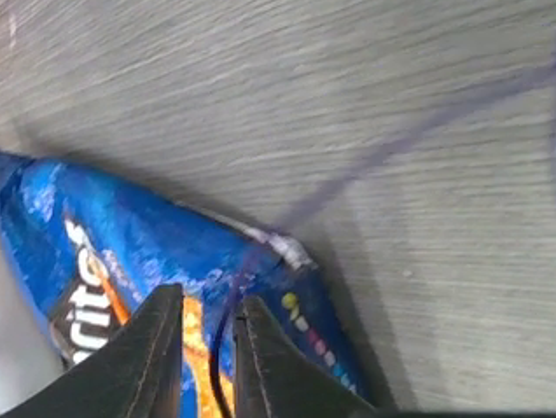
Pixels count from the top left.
Question: Which one is more in the foreground, pixel (415, 264) or pixel (95, 112)?
Answer: Pixel (415, 264).

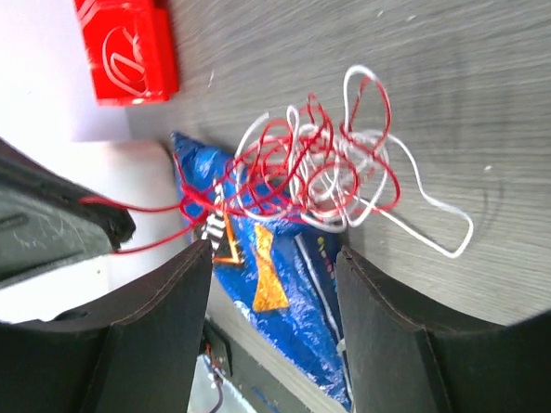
Question: Which one is more in the foreground, pixel (114, 157) or pixel (311, 95)?
Answer: Pixel (311, 95).

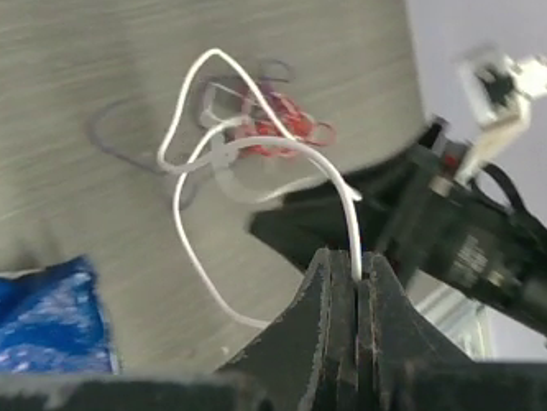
Question: Which one is more in the foreground, pixel (212, 295) or pixel (27, 194)?
Answer: Pixel (27, 194).

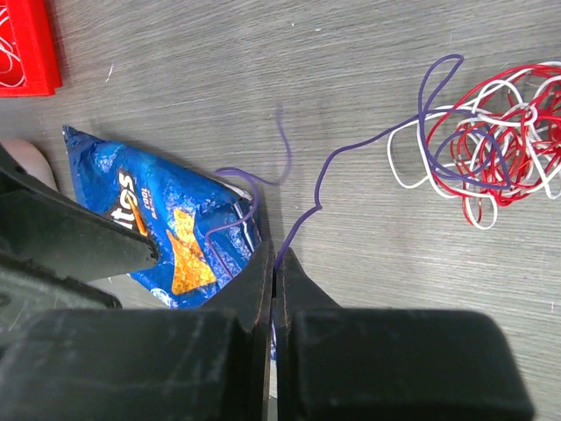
Question: Which one is more in the foreground, pixel (498, 109) or pixel (203, 253)?
Answer: Pixel (498, 109).

